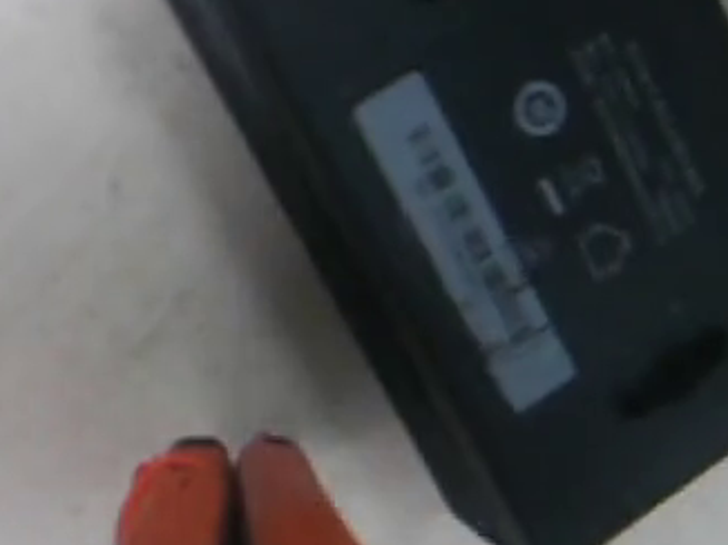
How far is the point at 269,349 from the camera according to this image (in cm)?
13.8

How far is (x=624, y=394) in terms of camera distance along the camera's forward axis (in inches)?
5.11

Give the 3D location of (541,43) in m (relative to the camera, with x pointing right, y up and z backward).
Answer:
(0.018, 0.024, -0.118)

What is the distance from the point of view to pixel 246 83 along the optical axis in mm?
112

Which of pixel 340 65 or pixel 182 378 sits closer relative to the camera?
pixel 340 65

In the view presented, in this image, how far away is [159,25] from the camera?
0.411 ft

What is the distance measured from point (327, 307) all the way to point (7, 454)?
0.043 metres

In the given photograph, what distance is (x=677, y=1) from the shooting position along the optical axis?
0.407 feet

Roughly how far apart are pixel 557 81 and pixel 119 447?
66 mm

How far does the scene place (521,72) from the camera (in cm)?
11.7

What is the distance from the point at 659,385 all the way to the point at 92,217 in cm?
6.8

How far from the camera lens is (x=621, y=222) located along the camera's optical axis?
4.95 inches

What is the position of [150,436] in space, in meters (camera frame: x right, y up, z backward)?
(-0.026, -0.020, -0.134)

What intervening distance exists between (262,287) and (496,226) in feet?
0.105

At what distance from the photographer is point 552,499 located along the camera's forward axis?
0.128m

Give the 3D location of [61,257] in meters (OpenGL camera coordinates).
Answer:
(-0.035, 0.002, -0.125)

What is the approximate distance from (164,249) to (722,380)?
67mm

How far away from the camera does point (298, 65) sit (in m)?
0.107

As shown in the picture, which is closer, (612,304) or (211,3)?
(211,3)

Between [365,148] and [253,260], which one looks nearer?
[365,148]

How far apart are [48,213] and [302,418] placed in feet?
0.137
